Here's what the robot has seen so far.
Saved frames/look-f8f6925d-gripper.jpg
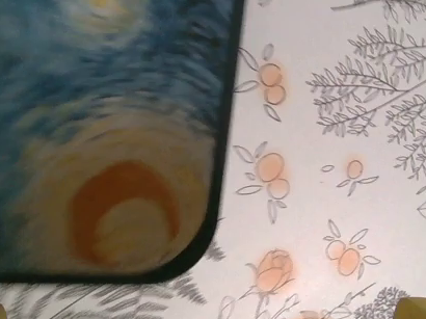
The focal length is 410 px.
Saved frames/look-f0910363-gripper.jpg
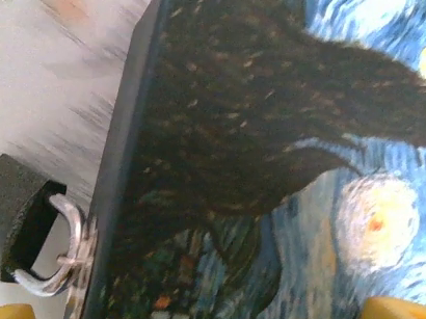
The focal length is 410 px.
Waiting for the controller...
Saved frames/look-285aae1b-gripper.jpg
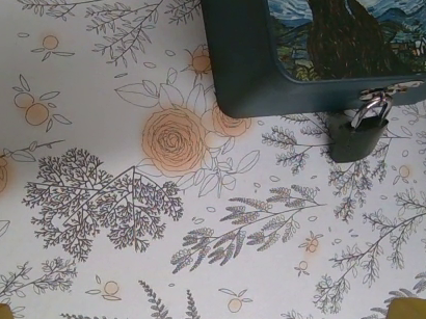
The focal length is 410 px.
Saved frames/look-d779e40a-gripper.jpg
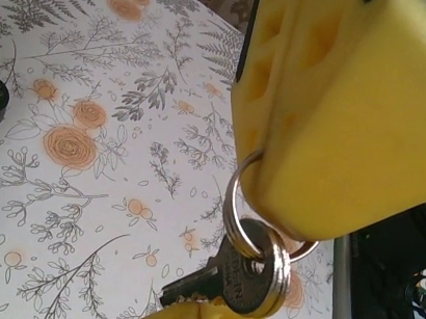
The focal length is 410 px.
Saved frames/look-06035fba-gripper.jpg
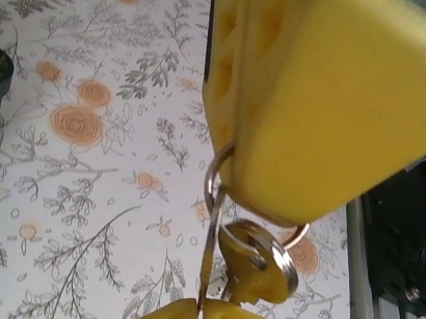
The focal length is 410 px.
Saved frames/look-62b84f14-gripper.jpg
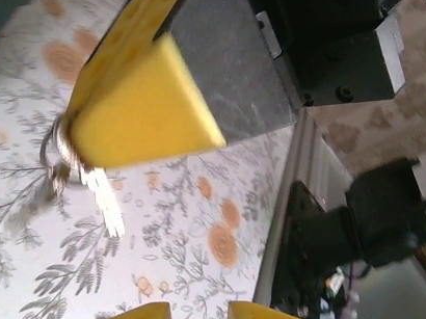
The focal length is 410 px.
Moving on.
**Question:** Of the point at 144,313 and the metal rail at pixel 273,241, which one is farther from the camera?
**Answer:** the metal rail at pixel 273,241

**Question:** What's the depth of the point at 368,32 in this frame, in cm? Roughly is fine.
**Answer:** 12 cm

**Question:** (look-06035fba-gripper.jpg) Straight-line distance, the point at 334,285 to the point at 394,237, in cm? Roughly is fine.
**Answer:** 10 cm

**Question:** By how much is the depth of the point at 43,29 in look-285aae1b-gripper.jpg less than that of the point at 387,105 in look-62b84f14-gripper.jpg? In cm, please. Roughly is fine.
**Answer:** 45 cm

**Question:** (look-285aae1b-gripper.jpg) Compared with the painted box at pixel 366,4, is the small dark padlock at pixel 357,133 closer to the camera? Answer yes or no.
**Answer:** no

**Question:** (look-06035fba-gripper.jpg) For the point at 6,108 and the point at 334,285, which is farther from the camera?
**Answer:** the point at 334,285

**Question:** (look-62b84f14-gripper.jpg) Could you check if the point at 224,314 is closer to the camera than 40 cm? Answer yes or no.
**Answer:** yes

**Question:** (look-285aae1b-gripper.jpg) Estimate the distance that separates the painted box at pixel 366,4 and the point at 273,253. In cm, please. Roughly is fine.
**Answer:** 15 cm

